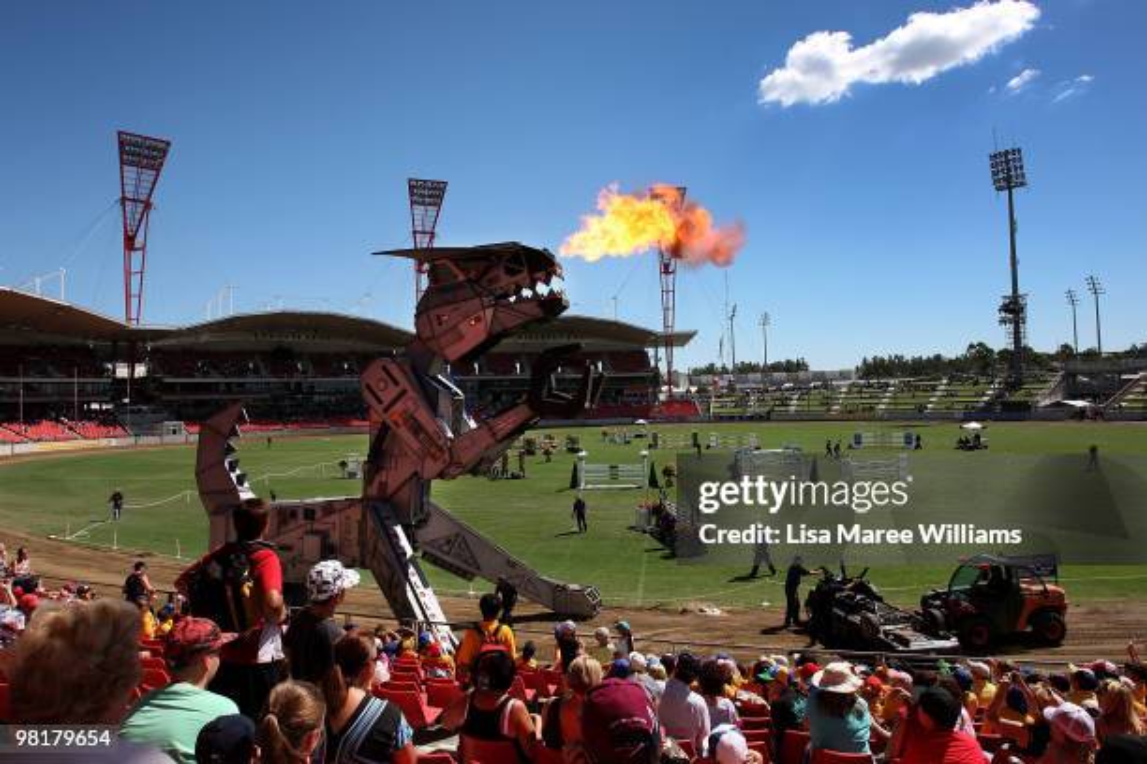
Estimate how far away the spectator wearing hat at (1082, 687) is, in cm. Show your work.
Endpoints: (1084, 668), (1084, 705)
True size ≈ 35.0 cm
Size in pixels = 705 - 668 = 37 px
Focal length ≈ 840 px
Depth = focal length · true size / size in pixels = 840 · 35.0 / 37 = 794.6 cm
